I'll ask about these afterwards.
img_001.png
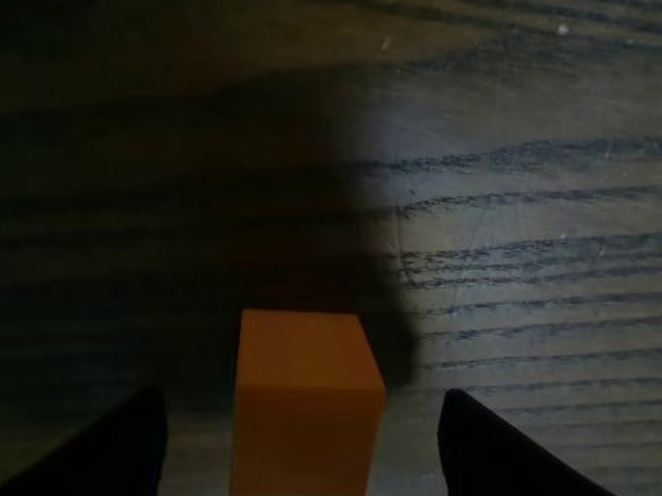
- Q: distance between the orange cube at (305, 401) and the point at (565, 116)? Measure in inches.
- Around 2.9 inches
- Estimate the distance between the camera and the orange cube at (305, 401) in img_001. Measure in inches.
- Around 2.9 inches
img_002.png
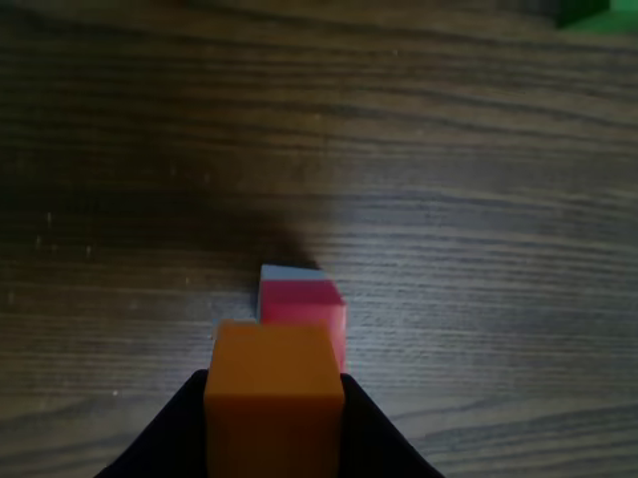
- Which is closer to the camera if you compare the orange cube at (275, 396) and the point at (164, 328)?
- The orange cube at (275, 396)
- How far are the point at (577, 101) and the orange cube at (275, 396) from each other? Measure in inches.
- Around 7.0 inches
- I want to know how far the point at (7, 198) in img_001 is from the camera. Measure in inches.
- Around 3.2 inches
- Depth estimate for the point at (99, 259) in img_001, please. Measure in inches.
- Around 3.5 inches
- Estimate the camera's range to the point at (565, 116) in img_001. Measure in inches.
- Around 3.6 inches
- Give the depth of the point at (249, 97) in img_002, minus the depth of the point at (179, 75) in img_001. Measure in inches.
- 3.4 inches
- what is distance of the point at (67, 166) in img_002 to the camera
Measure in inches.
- Around 6.2 inches
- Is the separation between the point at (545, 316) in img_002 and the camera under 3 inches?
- No
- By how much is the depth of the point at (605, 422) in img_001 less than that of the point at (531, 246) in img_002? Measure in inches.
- 2.8 inches
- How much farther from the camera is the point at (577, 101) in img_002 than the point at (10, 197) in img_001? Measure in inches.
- 4.1 inches
